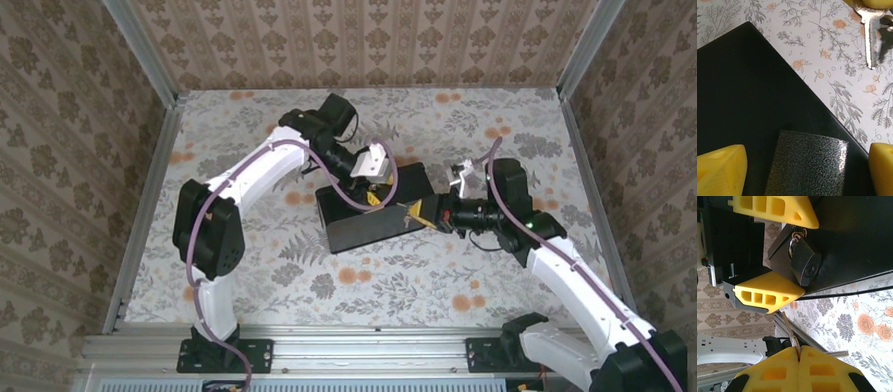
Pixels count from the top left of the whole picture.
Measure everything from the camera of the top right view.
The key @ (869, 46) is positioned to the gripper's right.
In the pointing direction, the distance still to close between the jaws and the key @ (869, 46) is 11 mm.
